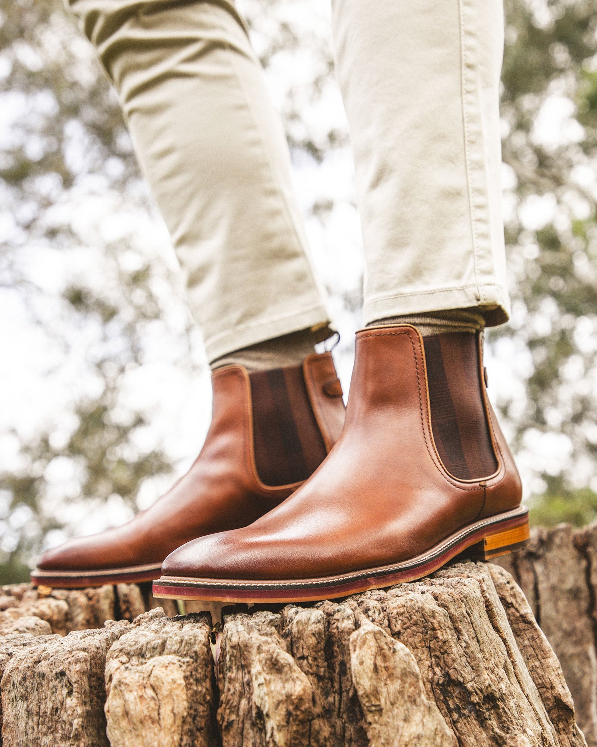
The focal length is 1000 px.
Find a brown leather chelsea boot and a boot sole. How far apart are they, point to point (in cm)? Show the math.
Brown leather chelsea boot: at (374, 489), depth: about 76.0 cm
Boot sole: at (359, 581), depth: about 71.8 cm
Offset across the image: about 6.3 cm
Depth offset = 76.0 - 71.8 = 4.2 cm
Distance = sqrt(offset across the image^2 + depth offset^2) = sqrt(6.3^2 + 4.2^2) = 7.6 cm
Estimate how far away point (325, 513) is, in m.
0.74
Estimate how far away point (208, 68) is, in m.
0.95
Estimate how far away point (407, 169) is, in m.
0.77
